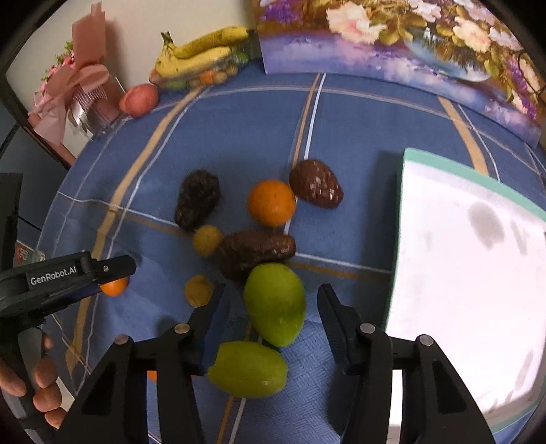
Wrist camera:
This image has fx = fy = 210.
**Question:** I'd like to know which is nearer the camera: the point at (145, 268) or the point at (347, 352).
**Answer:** The point at (347, 352).

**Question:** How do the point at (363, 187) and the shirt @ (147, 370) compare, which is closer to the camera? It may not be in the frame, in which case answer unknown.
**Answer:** unknown

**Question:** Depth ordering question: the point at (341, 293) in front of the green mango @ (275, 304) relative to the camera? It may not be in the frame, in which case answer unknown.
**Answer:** No.

